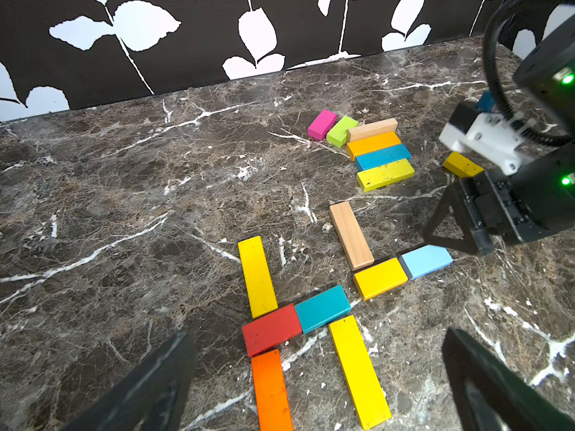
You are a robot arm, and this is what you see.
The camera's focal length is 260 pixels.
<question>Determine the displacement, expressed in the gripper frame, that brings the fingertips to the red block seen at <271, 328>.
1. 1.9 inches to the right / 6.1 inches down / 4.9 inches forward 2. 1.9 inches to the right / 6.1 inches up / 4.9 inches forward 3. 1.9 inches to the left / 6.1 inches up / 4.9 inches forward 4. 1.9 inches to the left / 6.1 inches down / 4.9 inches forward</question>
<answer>4</answer>
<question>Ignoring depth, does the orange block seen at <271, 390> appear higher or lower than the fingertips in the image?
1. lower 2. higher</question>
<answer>1</answer>
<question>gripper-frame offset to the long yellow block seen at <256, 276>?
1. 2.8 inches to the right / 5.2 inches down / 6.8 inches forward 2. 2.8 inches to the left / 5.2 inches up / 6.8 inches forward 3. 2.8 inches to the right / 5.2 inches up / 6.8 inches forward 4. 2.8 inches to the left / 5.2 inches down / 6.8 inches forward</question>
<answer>4</answer>
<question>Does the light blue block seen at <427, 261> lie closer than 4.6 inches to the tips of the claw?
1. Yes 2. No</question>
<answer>2</answer>
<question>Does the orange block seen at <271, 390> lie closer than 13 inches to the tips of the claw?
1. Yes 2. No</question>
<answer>1</answer>
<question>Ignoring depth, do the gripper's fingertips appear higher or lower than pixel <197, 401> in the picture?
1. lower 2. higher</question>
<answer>2</answer>
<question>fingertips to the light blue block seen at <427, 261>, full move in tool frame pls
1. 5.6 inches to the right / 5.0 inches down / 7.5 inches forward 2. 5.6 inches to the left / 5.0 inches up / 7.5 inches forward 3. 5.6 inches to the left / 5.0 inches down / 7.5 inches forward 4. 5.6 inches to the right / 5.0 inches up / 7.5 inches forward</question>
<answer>1</answer>
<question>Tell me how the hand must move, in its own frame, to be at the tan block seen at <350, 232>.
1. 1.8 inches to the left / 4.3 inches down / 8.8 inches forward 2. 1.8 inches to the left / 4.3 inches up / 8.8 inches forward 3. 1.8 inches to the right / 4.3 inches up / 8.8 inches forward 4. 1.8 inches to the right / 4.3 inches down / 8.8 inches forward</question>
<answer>4</answer>
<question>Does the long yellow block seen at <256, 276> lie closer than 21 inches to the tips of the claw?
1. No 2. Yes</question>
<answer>2</answer>
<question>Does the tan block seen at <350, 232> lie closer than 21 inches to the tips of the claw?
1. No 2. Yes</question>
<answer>2</answer>
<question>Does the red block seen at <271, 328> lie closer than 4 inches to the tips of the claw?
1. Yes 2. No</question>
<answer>2</answer>
